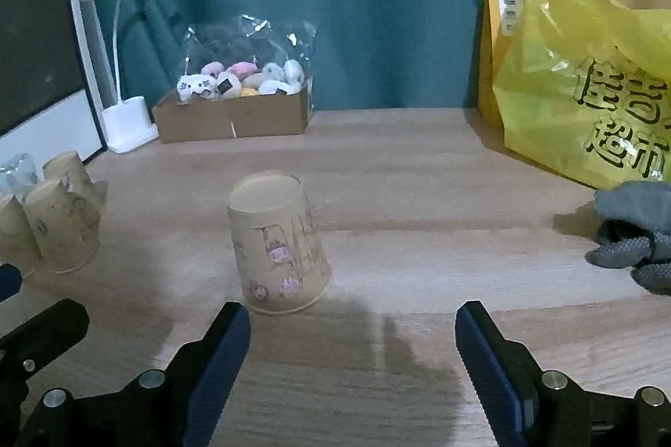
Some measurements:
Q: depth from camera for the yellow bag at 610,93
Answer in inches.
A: 12.5 in
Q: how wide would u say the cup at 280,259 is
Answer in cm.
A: 5.6 cm
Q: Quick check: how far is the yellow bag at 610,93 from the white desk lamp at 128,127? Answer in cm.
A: 73.9 cm
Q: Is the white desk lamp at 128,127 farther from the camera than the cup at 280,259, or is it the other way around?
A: The white desk lamp
